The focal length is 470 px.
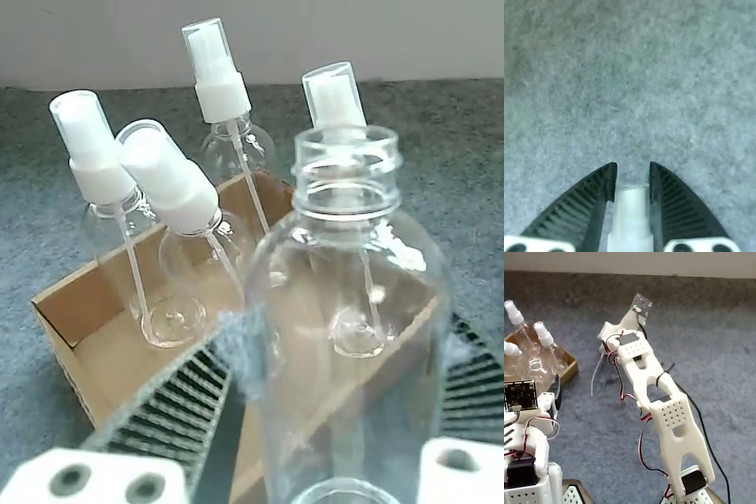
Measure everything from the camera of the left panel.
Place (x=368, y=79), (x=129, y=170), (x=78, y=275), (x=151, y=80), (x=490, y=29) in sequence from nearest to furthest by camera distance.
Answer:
1. (x=129, y=170)
2. (x=78, y=275)
3. (x=490, y=29)
4. (x=368, y=79)
5. (x=151, y=80)

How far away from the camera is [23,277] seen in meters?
0.331

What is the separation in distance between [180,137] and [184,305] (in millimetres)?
192

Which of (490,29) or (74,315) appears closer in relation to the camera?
(74,315)

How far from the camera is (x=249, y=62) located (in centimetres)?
45.4

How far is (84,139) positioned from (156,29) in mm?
317

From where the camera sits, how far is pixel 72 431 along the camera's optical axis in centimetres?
24.6

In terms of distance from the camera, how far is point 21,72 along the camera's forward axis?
1.732 feet

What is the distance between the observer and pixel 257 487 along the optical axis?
179 mm

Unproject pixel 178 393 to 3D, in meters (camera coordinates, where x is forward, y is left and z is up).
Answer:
(0.100, 0.015, -0.029)

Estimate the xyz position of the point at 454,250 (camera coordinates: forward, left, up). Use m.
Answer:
(0.281, -0.123, 0.001)

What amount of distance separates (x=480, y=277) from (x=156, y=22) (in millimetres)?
365

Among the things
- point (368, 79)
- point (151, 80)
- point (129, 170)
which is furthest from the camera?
point (151, 80)

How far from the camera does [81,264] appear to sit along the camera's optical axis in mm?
332

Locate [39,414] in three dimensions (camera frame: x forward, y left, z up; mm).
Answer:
(257, 111, -85)

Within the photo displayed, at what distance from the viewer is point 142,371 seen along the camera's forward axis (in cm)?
26.1

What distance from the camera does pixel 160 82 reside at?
0.491 meters

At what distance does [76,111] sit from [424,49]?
0.334 metres

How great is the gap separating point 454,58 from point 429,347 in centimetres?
37.6

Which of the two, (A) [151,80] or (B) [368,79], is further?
(A) [151,80]

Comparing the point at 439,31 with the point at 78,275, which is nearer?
the point at 78,275

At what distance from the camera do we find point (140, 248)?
0.227 meters

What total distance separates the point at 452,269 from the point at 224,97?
0.163m
